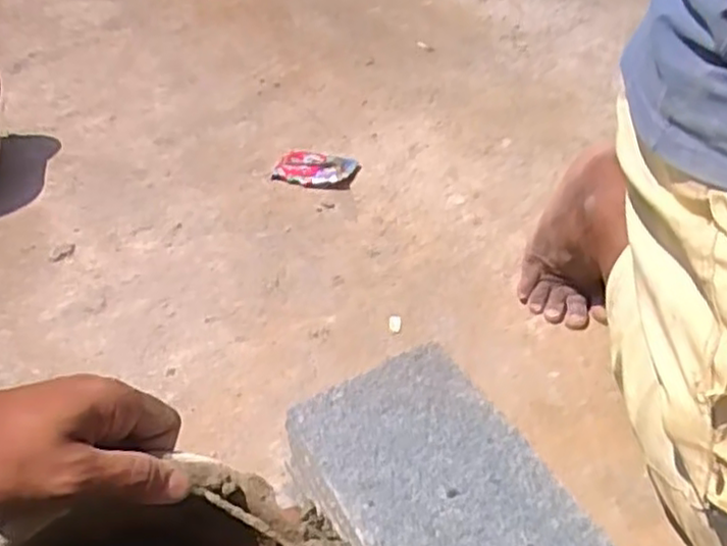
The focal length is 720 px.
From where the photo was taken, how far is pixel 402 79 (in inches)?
48.55

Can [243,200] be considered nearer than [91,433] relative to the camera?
No

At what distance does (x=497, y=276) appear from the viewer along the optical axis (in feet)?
2.840

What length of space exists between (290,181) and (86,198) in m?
0.298

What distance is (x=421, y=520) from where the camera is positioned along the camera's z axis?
1.740ft

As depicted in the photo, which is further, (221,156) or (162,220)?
(221,156)

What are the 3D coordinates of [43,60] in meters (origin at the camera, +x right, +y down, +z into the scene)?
(-0.623, -0.413, 1.368)

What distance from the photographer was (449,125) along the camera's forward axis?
1138mm

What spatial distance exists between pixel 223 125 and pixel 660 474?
0.845m

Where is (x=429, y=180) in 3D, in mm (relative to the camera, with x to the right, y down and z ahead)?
(92, -131, 1020)

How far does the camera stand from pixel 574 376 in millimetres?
747

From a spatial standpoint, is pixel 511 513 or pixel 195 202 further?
pixel 195 202

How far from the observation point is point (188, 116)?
116.5 cm

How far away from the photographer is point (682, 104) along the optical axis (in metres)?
0.527

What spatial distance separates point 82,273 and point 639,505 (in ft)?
2.246

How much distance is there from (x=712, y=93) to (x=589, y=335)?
1.087 feet

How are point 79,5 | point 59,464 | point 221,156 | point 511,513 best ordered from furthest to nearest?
point 79,5 → point 221,156 → point 511,513 → point 59,464

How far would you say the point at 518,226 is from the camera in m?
0.930

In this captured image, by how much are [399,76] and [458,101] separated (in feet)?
0.411

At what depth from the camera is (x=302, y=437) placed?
1.960 ft

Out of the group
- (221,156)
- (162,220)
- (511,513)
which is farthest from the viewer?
(221,156)

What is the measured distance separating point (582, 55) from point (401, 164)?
0.445m

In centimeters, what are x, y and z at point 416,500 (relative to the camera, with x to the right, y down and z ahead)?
(3.9, 17.0, 54.4)
